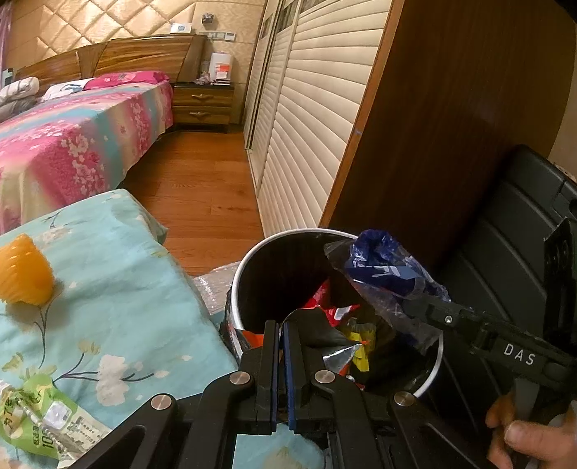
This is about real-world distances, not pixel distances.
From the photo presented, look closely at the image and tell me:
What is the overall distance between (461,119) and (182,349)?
0.475 metres

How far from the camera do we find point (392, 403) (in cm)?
6.0

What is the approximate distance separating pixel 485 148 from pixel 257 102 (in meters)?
1.495

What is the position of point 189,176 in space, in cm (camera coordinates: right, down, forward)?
(-53.9, -32.8, 133.2)

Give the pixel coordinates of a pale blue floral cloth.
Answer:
[111,310]

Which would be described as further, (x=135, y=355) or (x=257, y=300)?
(x=257, y=300)

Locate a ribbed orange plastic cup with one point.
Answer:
(20, 275)

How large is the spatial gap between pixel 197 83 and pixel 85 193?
1.552 metres

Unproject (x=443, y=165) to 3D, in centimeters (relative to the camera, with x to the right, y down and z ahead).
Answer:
(26.2, -12.5, 37.3)

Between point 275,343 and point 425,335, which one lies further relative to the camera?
point 425,335

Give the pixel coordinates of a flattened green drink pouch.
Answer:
[43,422]

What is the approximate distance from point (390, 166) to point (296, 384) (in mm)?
363

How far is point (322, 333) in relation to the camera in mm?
112

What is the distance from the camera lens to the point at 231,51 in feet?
5.852

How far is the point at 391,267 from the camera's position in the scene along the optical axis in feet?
0.520

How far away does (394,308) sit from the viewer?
164 millimetres

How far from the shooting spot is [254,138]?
160.4 cm

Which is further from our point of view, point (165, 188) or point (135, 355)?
point (165, 188)

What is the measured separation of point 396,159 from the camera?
357 mm

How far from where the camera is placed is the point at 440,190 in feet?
1.337
